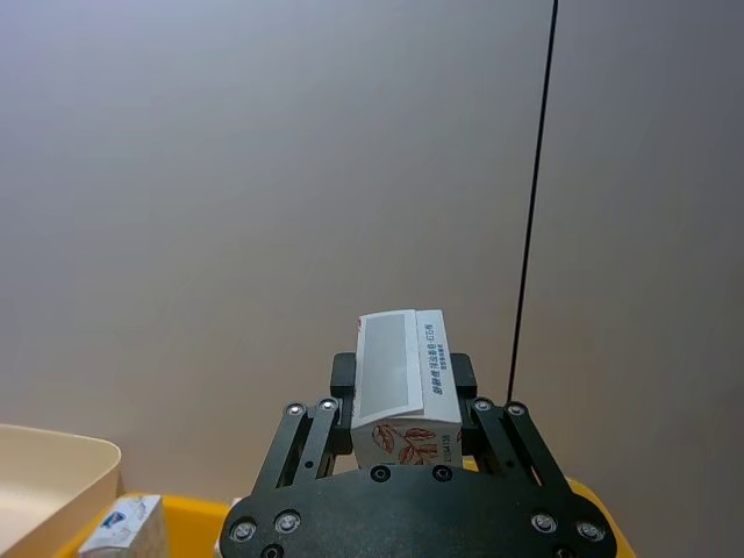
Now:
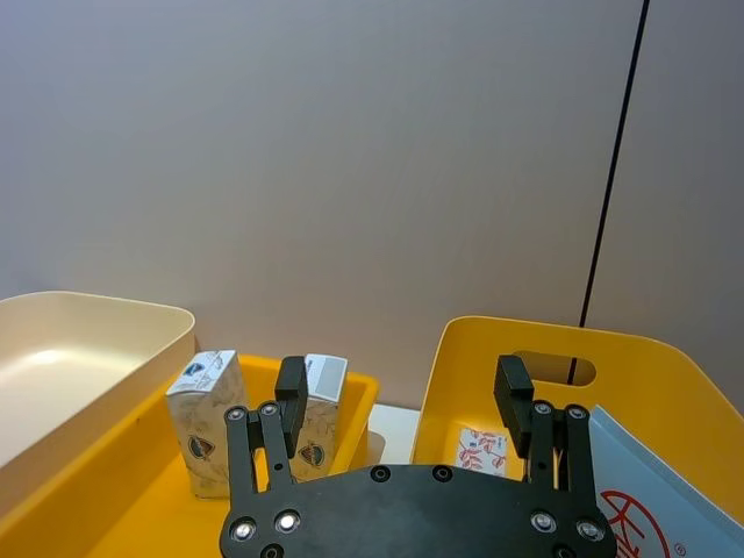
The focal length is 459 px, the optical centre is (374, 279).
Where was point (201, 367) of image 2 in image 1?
[122, 517]
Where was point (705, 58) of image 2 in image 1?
[580, 239]
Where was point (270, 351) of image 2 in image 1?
[198, 488]
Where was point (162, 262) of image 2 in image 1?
[94, 393]
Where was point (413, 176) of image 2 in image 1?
[345, 321]
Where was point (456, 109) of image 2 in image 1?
[383, 266]
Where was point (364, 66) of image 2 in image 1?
[304, 226]
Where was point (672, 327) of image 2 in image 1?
[581, 464]
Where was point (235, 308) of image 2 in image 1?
[166, 442]
